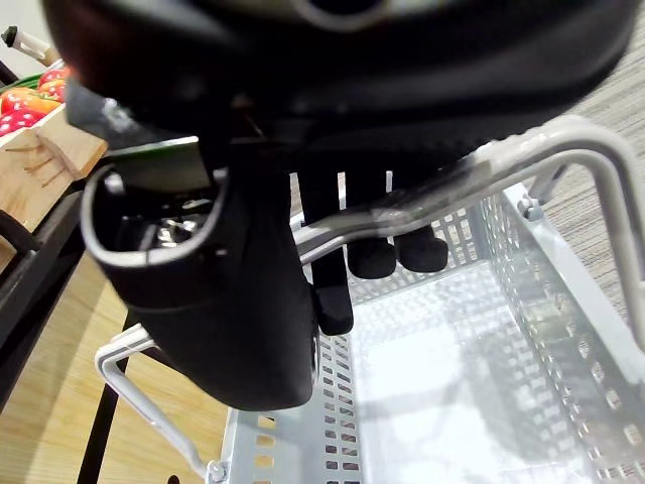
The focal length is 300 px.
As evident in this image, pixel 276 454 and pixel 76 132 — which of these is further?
pixel 76 132

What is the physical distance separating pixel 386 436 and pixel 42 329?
1.138ft

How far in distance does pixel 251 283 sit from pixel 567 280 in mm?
147

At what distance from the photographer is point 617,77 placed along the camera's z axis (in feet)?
3.500

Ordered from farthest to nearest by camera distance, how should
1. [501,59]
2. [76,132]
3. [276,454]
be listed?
[76,132], [276,454], [501,59]

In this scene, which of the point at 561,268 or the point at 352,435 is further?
the point at 352,435

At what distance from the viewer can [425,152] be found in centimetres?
6.4

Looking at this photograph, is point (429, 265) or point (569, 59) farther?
point (429, 265)

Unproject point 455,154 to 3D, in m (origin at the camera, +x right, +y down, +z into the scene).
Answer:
(0.027, -0.020, 0.067)

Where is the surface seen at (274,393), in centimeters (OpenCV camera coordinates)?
(-1.7, 4.5, 9.2)

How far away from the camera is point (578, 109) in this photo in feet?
3.404

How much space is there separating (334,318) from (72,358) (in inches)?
12.58

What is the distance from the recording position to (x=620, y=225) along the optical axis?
8.2cm

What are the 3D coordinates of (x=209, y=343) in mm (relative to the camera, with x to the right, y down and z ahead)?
(-27, 22, 69)

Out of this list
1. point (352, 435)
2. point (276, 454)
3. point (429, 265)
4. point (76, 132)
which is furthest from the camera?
point (76, 132)

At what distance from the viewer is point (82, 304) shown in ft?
1.073

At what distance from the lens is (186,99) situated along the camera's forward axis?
49 mm

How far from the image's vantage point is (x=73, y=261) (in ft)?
1.089

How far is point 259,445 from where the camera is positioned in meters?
0.224

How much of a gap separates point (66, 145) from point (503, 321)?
551 millimetres

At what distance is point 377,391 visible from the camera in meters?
0.346

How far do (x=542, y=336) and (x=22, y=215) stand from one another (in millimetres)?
474

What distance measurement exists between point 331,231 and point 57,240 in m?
0.369
